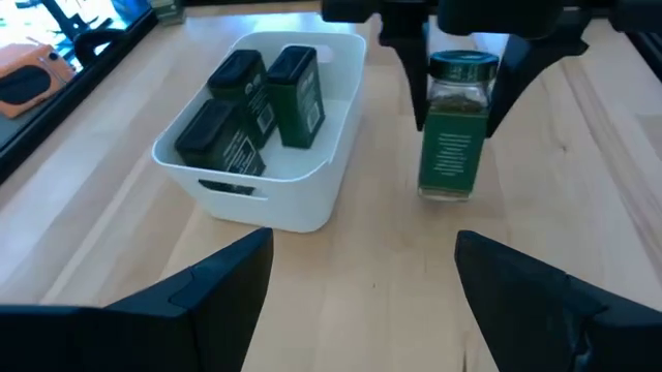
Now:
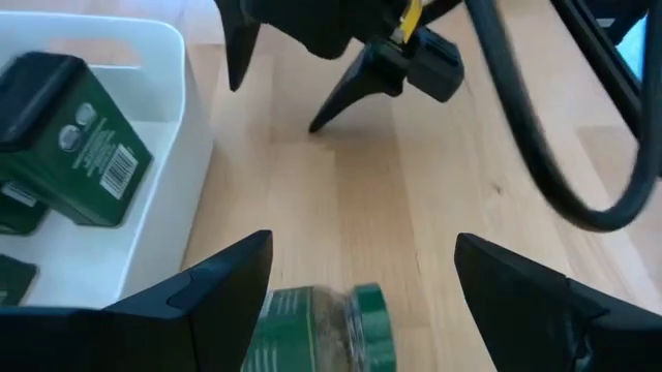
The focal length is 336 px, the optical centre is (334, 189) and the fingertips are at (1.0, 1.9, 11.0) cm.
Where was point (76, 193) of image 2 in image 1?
[293, 122]
